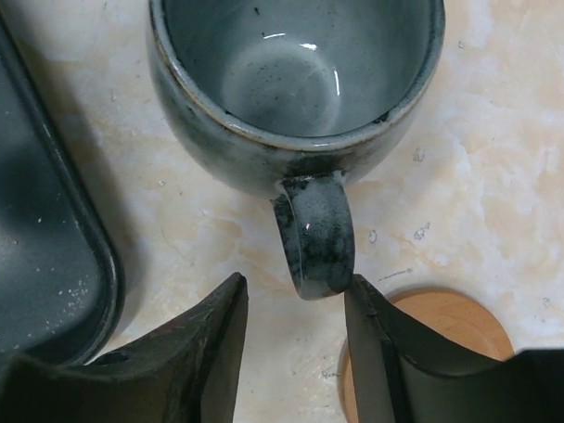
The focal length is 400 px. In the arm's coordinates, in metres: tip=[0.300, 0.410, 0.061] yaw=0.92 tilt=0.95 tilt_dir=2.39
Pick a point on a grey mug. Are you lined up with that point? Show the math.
Grey mug: pixel (290, 78)
Going straight down, the gripper lands at: (298, 280)
Offset right in the picture ≈ -0.001 m
Offset up in the picture ≈ 0.089 m
Picture right, in the arm's axes = (cos(yaw), sin(yaw)) = (cos(0.92), sin(0.92)) = (0.606, 0.796)
Picture up, in the arm's axes = (-sin(yaw), cos(yaw)) = (-0.796, 0.606)
Move = offset right × picture right + offset up × picture up = -0.001 × (0.606, 0.796) + 0.089 × (-0.796, 0.606) = (-0.071, 0.053) m
Goal = tip + move = (0.300, 0.410) + (-0.071, 0.053) = (0.229, 0.463) m
Length of the move = √((-0.071)² + 0.053²) = 0.089 m
Lined up (within 0.02 m)? 0.089 ≥ 0.02, so no
